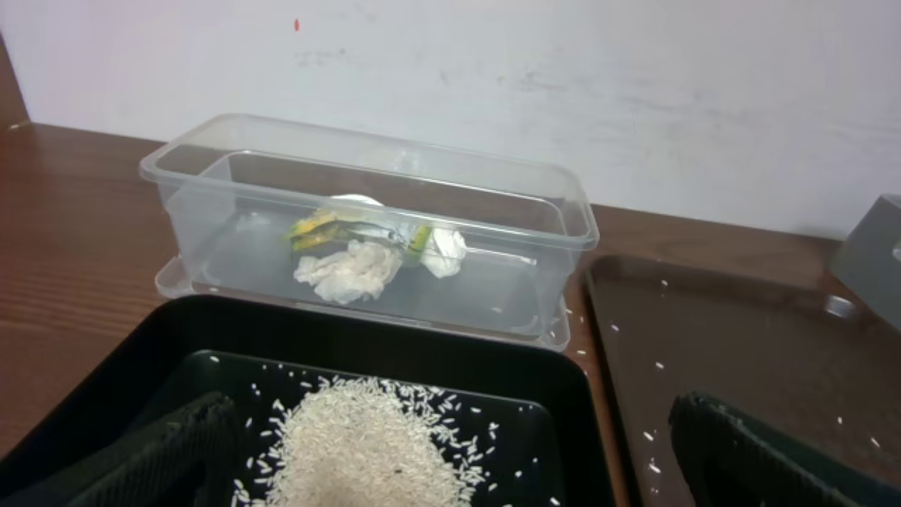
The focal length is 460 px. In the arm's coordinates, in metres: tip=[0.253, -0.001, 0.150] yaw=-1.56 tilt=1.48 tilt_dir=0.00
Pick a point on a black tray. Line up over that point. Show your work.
Black tray: pixel (504, 378)
Spot straight below the gripper: below the image
Gap right in the image ≈ 0.059 m
Gap up in the image ≈ 0.157 m
Image right, in the arm's axes = (cos(yaw), sin(yaw)) = (cos(-1.56), sin(-1.56)) = (0.011, -1.000)
Image up, in the arm's axes = (-sin(yaw), cos(yaw)) = (1.000, 0.011)
Move = gap right · image right + gap up · image up = 0.059 · (0.011, -1.000) + 0.157 · (1.000, 0.011) = (0.158, -0.057) m
Goal = tip + move = (0.253, -0.001) + (0.158, -0.057) = (0.411, -0.058) m
Length of the move = √(0.158² + (-0.057)²) = 0.168 m
Lined up to begin with (within 0.02 m)? 0.168 ≥ 0.02, so no
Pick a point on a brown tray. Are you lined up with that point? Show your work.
Brown tray: pixel (758, 342)
Spot straight below the gripper: below the image
Gap right in the image ≈ 0.302 m
Gap up in the image ≈ 0.243 m
Image right, in the arm's axes = (cos(yaw), sin(yaw)) = (cos(-1.56), sin(-1.56)) = (0.011, -1.000)
Image up, in the arm's axes = (-sin(yaw), cos(yaw)) = (1.000, 0.011)
Move = gap right · image right + gap up · image up = 0.302 · (0.011, -1.000) + 0.243 · (1.000, 0.011) = (0.246, -0.299) m
Goal = tip + move = (0.253, -0.001) + (0.246, -0.299) = (0.499, -0.300) m
Length of the move = √(0.246² + (-0.299)²) = 0.387 m
Lined up (within 0.02 m)? 0.387 ≥ 0.02, so no
